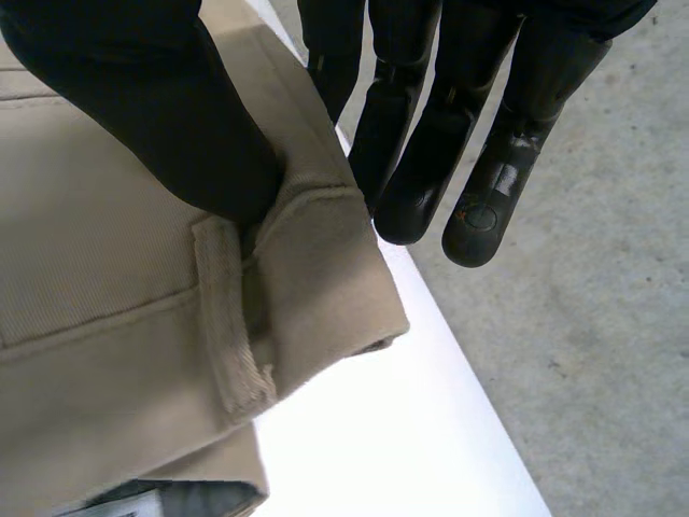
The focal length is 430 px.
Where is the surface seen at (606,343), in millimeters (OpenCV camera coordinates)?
(353, 117, 558)

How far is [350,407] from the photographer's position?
13.05 inches

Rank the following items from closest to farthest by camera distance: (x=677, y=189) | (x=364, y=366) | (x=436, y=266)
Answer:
(x=364, y=366)
(x=677, y=189)
(x=436, y=266)

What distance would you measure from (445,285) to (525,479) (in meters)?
0.29

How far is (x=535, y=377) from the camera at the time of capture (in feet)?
1.97

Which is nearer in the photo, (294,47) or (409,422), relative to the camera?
(409,422)

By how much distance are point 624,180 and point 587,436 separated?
1.137 ft

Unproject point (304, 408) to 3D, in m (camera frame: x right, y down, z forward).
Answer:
(-0.025, 0.104, 0.288)

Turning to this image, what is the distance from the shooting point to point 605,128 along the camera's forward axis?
0.55 m

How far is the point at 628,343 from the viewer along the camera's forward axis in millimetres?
546

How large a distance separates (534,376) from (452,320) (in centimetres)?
13.7

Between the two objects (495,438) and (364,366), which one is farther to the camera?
(495,438)

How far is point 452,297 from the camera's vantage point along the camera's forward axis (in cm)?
65.3

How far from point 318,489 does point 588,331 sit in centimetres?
46.7

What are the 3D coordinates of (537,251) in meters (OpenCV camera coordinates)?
(0.277, -0.005, 0.595)

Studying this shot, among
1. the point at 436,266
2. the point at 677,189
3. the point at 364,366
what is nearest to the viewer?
the point at 364,366

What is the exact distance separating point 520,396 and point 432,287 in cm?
20.2

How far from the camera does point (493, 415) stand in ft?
2.01

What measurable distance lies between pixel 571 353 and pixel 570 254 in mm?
136

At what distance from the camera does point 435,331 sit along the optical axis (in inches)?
23.34

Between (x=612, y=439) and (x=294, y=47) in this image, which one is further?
(x=294, y=47)

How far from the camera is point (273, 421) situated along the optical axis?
26.0 centimetres

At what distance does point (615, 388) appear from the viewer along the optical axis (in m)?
0.56
